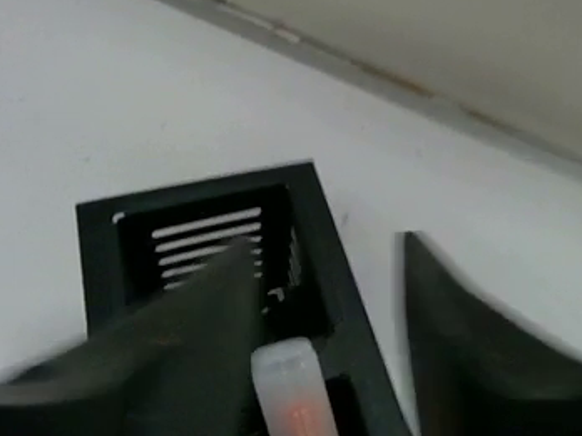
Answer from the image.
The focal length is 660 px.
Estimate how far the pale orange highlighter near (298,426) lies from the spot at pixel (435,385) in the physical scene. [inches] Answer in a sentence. Measured in 3D, the distance from the spot at pixel (435,385) to the pale orange highlighter near (298,426) is 6.5 inches.
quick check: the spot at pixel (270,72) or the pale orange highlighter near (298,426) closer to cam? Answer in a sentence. Comparing how far the spot at pixel (270,72) and the pale orange highlighter near (298,426) are from the camera, the nearer is the pale orange highlighter near (298,426).
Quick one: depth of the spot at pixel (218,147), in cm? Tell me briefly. The depth of the spot at pixel (218,147) is 47.6 centimeters.
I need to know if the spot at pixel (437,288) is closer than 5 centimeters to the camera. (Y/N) N
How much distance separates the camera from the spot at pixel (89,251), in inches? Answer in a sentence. The spot at pixel (89,251) appears at a camera distance of 11.0 inches.
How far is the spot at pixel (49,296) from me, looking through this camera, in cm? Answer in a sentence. In this image, the depth of the spot at pixel (49,296) is roughly 41.0 centimeters.
